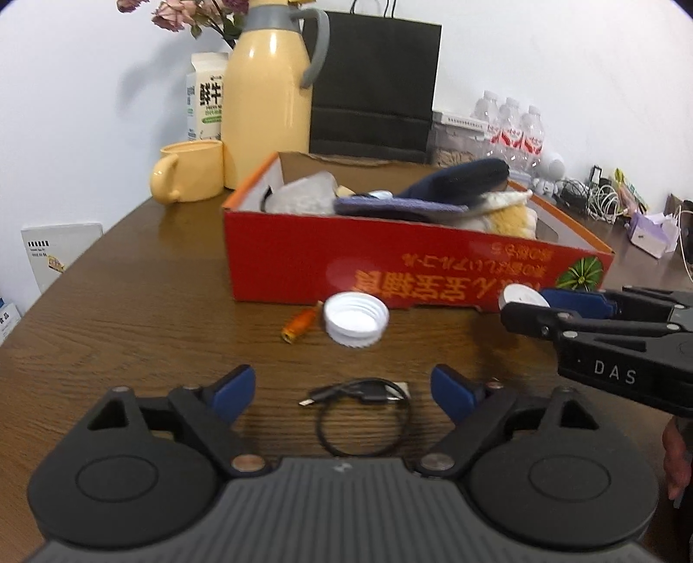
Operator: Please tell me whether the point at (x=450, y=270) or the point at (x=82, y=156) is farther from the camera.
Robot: point at (x=82, y=156)
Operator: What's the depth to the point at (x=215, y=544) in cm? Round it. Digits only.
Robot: 4
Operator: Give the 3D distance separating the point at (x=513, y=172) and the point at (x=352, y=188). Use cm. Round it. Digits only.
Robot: 39
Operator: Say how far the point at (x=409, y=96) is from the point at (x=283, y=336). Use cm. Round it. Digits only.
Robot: 51
